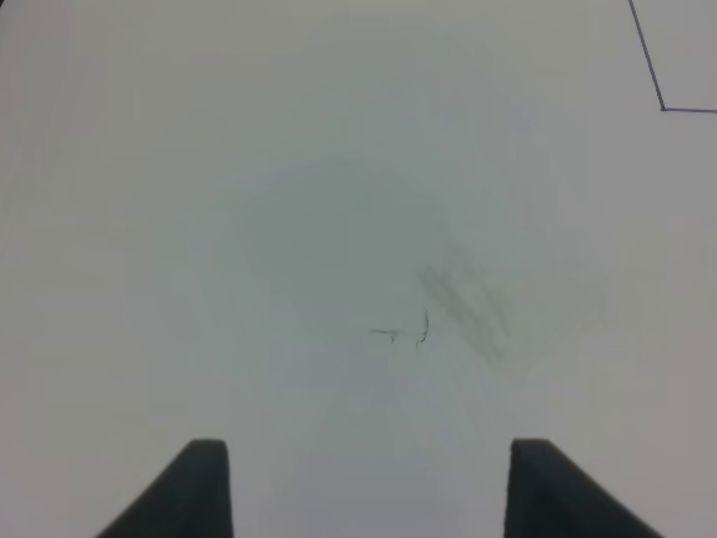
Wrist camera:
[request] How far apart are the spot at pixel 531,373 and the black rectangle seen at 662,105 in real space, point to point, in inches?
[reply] Straight line: 8.9 inches.
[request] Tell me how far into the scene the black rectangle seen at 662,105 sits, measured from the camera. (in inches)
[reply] Somewhere near 20.0 inches.
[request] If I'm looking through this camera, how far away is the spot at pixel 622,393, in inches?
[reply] I'd estimate 15.4 inches.
